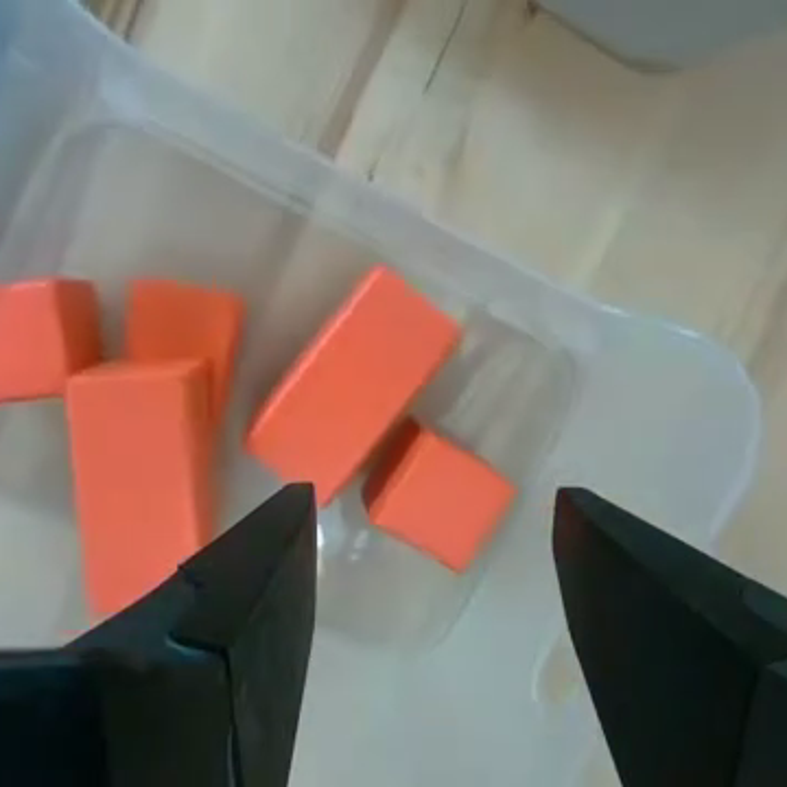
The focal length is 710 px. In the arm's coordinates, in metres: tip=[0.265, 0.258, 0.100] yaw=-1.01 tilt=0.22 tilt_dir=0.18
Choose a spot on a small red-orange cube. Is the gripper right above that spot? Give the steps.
Small red-orange cube: at (438, 499)
Where the gripper would land: (405, 425)
Gap right in the picture: about 0.009 m
Gap up in the picture: about -0.021 m
Picture right, in the arm's axes = (cos(yaw), sin(yaw)) = (cos(-1.01), sin(-1.01)) = (0.532, -0.847)
Picture up, in the arm's axes = (-sin(yaw), cos(yaw)) = (0.847, 0.532)
Move = gap right * picture right + gap up * picture up = 0.009 * (0.532, -0.847) + (-0.021) * (0.847, 0.532) = (-0.013, -0.019) m
New position = tip + move = (0.265, 0.258) + (-0.013, -0.019) = (0.252, 0.239) m
Length of the move = sqrt((-0.013)^2 + (-0.019)^2) = 0.023 m
Lined up (within 0.02 m)? 0.023 >= 0.02, so no
